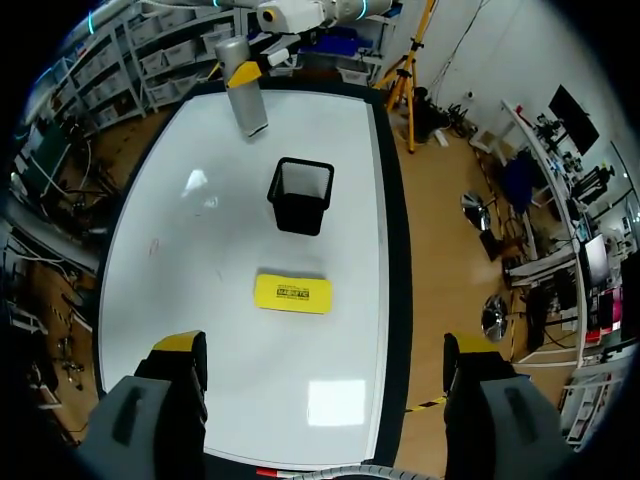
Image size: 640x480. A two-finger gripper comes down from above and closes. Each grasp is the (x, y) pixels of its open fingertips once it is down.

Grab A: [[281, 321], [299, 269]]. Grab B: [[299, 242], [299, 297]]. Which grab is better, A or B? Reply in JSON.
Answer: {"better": "A", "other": "finger_hits_object"}

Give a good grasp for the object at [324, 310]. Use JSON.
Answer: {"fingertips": [[291, 318], [295, 273]]}

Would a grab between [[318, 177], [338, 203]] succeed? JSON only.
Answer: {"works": false, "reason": "finger_hits_object"}

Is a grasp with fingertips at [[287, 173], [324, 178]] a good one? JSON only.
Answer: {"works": false, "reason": "too_narrow"}

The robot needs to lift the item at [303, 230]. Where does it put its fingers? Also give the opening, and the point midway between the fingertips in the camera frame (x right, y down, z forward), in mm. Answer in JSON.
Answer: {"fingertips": [[271, 206], [329, 212]], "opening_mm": 90, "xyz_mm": [-38, -54, 320]}

